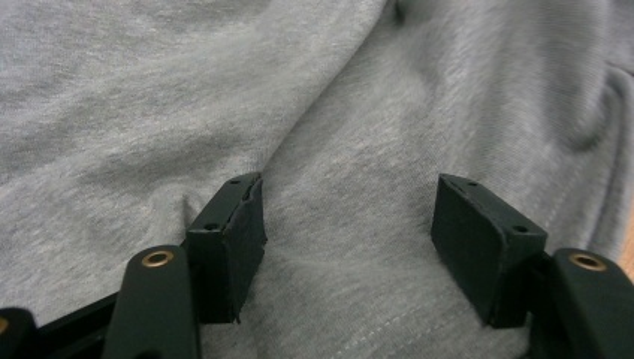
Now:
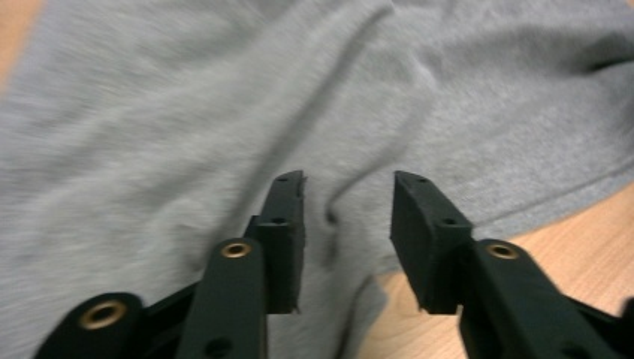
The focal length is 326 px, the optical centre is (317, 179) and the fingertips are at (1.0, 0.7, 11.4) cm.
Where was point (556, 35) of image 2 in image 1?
out of view
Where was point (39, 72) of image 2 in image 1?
[6, 32]
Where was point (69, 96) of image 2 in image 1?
[43, 62]
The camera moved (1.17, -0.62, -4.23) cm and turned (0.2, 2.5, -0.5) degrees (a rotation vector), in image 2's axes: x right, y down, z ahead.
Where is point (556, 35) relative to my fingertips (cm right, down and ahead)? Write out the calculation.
Match in image 1: out of view, so can't triangulate
Estimated depth ≈ 23.0 cm
Right of the camera ≈ 17.1 cm
Down from the camera ≈ -10.3 cm
From the fingertips = (right, down, depth) - fingertips = (17.1, -10.3, 23.0) - (1.0, 0.7, 11.4) = (16.1, -11.0, 11.6) cm
Would closing now pinch that exact spot? no
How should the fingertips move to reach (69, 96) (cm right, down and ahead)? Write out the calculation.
Match in image 1: (43, 62)
Lens distortion: small
Without the rotation = (43, 62) rotated by (-0.2, -2.5, 0.5) degrees = (19, 56)
Disparity in x = 19 - 69 = -50 px
Pixels from centre = 19 - 317 = -298 px
Depth = (focal length · move right - pixels from centre · move ahead) / disparity = (326 · 1.17 - (-298) · (-4.23)) / (-50) = (381.42 - 1260.54) / (-50) = -879.12 / (-50) = 17.6 cm
Right of the camera ≈ -13.5 cm
Down from the camera ≈ -4.6 cm
From the fingertips = (right, down, depth) - fingertips = (-13.5, -4.6, 17.6) - (1.0, 0.7, 11.4) = (-14.5, -5.3, 6.2) cm
Would closing now pinch that exact spot? no
